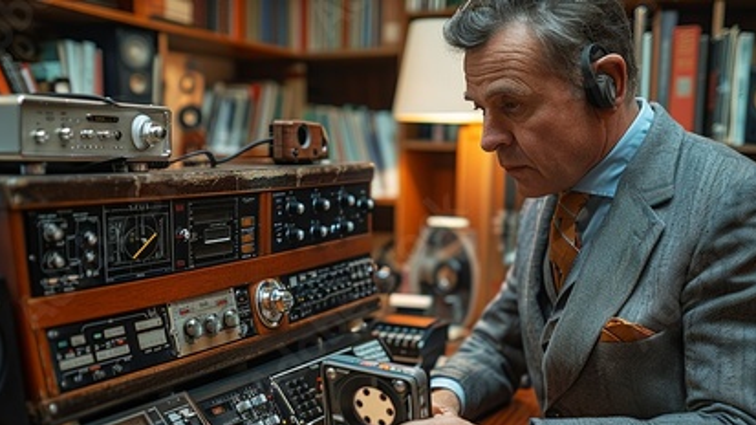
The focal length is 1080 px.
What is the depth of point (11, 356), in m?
1.214
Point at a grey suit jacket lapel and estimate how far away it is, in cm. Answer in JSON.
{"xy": [614, 259], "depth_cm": 144.6}
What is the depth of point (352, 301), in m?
1.658
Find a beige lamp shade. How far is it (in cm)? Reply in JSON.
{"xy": [431, 79], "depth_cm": 237.1}
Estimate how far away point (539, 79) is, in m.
1.437
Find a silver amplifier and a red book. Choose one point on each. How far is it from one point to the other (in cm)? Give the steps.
Silver amplifier: pixel (52, 130), depth ≈ 127.1 cm
Red book: pixel (685, 74), depth ≈ 232.1 cm
Offset in the image plane ≈ 107.1 cm
Depth offset = 232.1 - 127.1 = 105.0 cm
Distance = √(offset in the image plane² + depth offset²) = √(107.1² + 105.0²) = 150.0 cm
